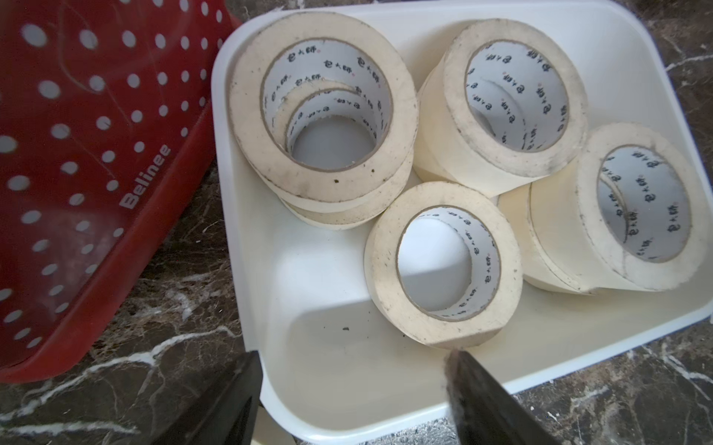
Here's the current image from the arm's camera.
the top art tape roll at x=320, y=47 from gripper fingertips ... 6.8 inches.
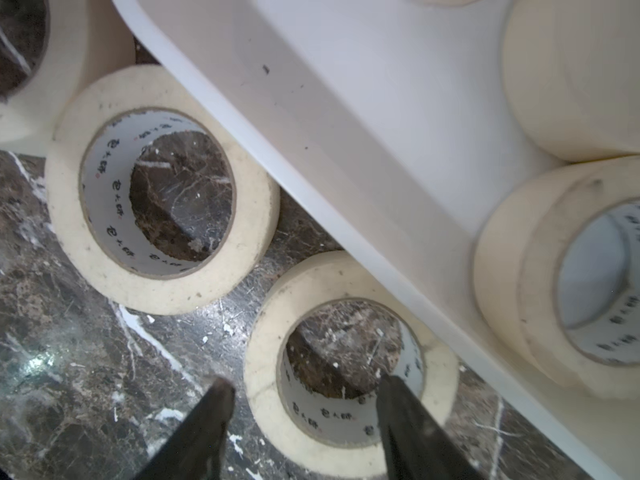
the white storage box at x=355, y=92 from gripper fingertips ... 5.9 inches.
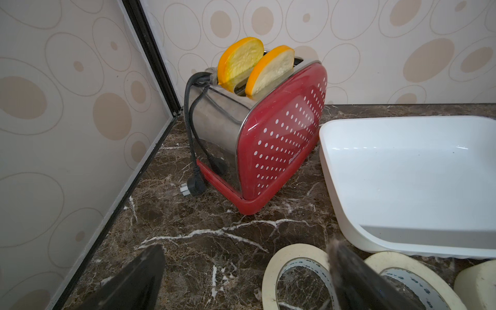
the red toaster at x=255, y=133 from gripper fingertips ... 5.9 inches.
